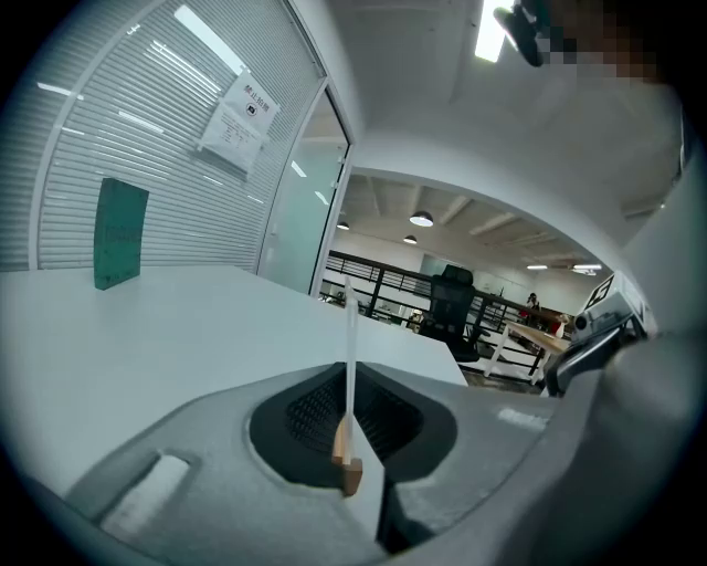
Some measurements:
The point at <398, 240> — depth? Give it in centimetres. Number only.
408.6

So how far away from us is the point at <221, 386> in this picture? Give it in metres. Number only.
0.153

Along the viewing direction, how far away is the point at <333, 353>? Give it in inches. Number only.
12.2

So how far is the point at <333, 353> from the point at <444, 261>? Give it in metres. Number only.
4.537

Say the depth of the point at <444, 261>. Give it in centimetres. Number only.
404.9

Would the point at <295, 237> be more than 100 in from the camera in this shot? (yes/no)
no

